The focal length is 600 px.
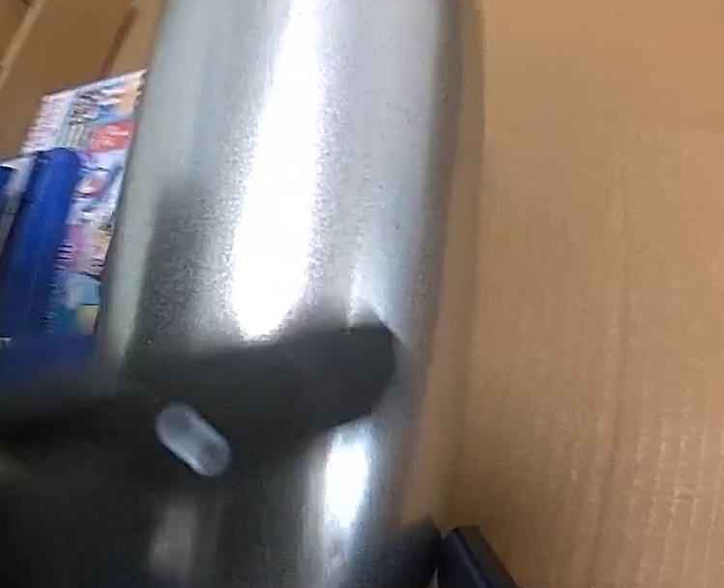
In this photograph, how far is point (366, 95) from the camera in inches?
4.06

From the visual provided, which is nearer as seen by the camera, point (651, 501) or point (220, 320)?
point (220, 320)

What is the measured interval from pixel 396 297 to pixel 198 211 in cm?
3.7

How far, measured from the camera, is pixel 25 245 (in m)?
0.20

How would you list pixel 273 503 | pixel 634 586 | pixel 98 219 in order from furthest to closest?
pixel 98 219
pixel 634 586
pixel 273 503

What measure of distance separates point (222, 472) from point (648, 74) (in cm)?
19.8

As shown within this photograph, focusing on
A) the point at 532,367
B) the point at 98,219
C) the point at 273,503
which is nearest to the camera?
the point at 273,503

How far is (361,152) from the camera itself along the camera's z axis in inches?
3.99

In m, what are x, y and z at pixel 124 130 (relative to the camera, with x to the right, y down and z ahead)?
(-0.092, -0.068, 0.219)

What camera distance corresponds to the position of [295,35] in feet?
0.34

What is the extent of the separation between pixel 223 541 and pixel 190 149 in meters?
0.07

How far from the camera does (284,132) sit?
10.0cm

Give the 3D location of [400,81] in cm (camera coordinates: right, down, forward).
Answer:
(0.8, -3.9, 10.6)

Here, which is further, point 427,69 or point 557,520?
point 557,520

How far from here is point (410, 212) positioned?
0.10 meters

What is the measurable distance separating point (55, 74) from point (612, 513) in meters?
0.31

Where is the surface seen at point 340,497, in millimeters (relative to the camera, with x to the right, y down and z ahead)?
(-3, 33, 94)

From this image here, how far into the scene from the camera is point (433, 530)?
109mm

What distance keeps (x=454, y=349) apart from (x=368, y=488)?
31mm

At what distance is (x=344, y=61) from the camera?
0.337 feet

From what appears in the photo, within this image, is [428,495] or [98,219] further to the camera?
[98,219]

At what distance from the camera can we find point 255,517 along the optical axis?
0.09 metres

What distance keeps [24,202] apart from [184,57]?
134mm
